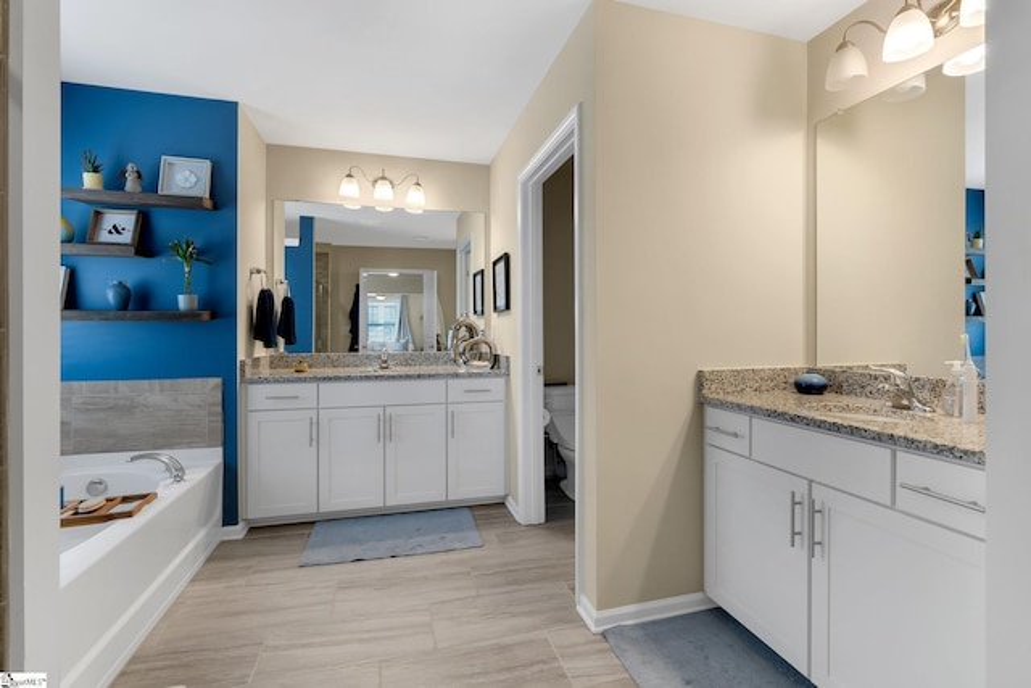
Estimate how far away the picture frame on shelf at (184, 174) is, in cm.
255.9
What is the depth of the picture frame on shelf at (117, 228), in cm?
249.4
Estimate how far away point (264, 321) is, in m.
2.896
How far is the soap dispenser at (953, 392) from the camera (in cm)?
147.6
